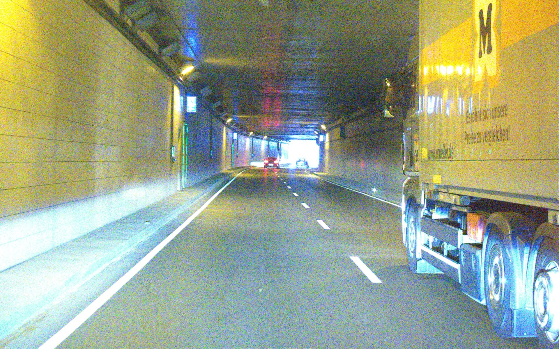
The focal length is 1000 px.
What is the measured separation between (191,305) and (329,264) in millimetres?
4211

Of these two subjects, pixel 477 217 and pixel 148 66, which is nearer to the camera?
pixel 477 217

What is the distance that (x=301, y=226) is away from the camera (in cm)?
2174

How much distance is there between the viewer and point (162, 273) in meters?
13.1

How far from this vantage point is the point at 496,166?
28.6 feet

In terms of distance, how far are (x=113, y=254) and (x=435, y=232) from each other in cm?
454

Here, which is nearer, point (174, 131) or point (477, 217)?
point (477, 217)

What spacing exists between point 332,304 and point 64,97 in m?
5.31

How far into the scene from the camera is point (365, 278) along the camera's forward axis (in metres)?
13.0

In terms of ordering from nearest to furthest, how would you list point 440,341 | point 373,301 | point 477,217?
point 440,341, point 477,217, point 373,301

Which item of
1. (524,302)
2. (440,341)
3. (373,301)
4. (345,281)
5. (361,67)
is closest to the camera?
(524,302)

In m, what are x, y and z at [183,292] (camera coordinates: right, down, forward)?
(-1.08, 1.38, 11.41)

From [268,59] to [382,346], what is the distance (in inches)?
964

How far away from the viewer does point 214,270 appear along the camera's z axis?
13.7 metres

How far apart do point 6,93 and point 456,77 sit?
15.9 ft

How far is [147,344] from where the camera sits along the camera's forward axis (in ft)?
26.8

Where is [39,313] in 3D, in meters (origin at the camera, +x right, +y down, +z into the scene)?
(-2.18, 1.30, 9.15)

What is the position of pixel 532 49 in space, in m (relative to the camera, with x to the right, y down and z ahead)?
(1.91, -0.91, 7.48)

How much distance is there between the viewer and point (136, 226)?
62.3 feet

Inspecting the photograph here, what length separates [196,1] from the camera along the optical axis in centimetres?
2011

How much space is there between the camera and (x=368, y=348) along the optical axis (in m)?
8.18

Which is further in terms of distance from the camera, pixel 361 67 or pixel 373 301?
pixel 361 67

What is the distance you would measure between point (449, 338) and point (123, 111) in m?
11.8
